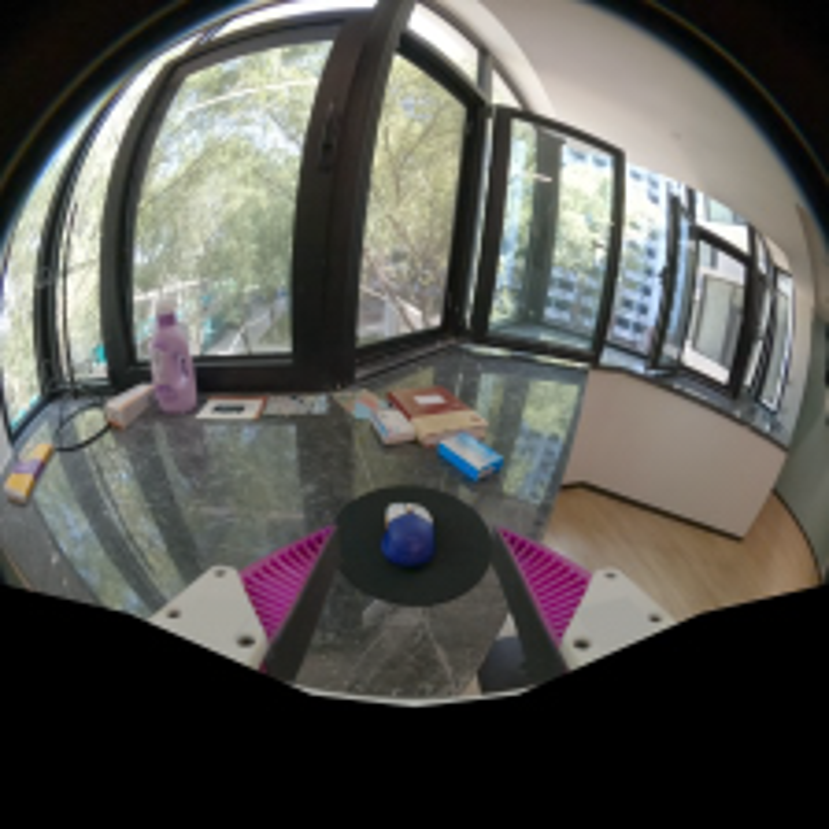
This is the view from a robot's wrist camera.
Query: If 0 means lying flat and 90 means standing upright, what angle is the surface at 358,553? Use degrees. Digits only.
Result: 1
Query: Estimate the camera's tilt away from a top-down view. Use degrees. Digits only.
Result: 63
